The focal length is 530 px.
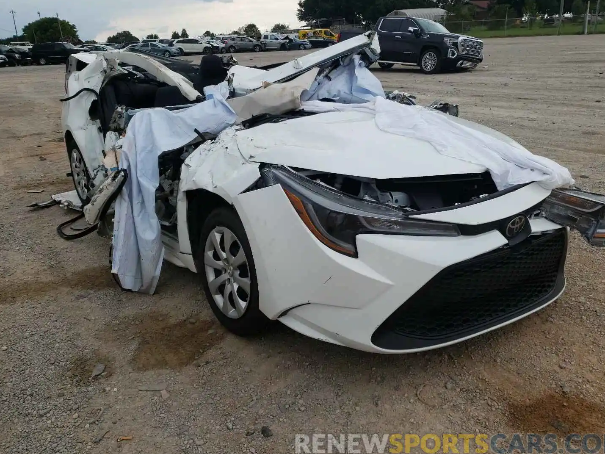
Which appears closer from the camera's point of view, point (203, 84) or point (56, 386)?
point (56, 386)

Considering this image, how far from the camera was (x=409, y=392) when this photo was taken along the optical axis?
2.58 meters

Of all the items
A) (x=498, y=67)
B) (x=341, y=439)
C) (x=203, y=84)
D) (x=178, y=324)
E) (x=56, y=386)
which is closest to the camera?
(x=341, y=439)

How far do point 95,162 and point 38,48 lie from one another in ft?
118

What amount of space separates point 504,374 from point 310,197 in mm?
1323

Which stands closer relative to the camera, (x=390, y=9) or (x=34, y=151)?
(x=34, y=151)

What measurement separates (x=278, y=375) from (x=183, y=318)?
2.94 feet

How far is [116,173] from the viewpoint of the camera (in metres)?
3.49

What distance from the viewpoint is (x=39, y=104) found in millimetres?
14388

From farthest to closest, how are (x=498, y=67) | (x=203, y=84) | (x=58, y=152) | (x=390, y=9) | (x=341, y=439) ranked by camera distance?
1. (x=390, y=9)
2. (x=498, y=67)
3. (x=58, y=152)
4. (x=203, y=84)
5. (x=341, y=439)

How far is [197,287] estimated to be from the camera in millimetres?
3735

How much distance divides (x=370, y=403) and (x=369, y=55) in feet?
9.16

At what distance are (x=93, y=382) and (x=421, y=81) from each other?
1389 centimetres

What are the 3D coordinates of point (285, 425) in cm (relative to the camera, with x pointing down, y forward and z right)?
(90, 241, -7)

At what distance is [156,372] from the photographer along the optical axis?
2.85 meters

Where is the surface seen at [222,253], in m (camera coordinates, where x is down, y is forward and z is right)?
(0.15, 2.98, -0.45)

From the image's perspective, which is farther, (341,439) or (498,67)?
(498,67)

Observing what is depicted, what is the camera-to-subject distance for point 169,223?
12.1 feet

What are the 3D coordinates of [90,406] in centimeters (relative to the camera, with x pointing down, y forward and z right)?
(87, 260, -103)

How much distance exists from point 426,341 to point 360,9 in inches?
2675

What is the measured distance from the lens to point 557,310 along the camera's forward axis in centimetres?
319

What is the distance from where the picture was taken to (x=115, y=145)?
11.7 feet

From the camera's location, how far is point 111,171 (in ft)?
12.0
